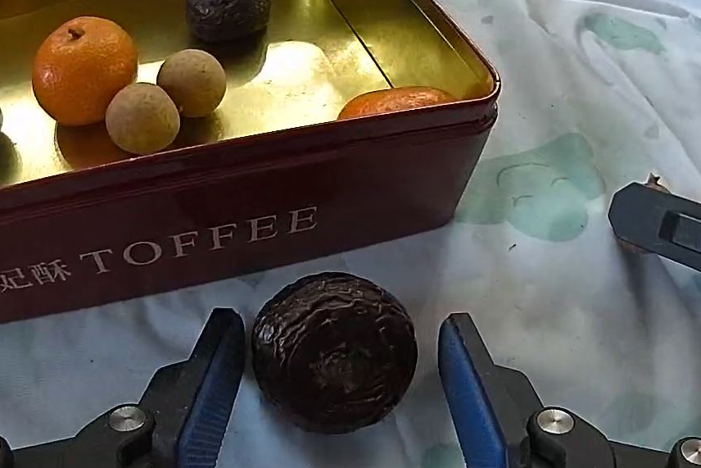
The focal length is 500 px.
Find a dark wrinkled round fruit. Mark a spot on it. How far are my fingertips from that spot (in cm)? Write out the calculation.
Where the fingertips would meet: pixel (339, 324), depth ≈ 13.1 cm
Dark wrinkled round fruit: pixel (335, 352), depth ≈ 10.0 cm
Forward = object depth - fingertip depth = 10.0 - 13.1 = -3.1 cm
Right of the fingertips ≈ -0.1 cm
Down from the fingertips ≈ -0.2 cm
Total distance = √(forward² + right² + down²) = √((-3.1)² + (-0.1)² + (-0.2)²) = 3.1 cm
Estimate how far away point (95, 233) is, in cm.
10.3
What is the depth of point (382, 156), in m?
0.12
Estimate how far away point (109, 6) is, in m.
0.22
